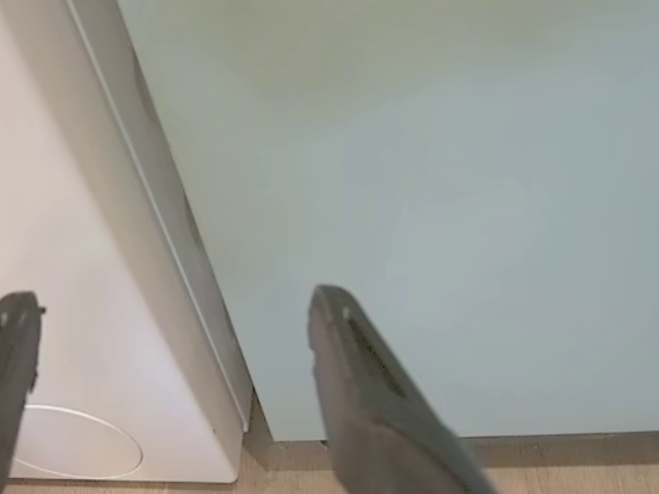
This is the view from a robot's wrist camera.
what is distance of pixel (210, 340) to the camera The depth is 360 millimeters.
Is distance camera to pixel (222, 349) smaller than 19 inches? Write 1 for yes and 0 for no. 1
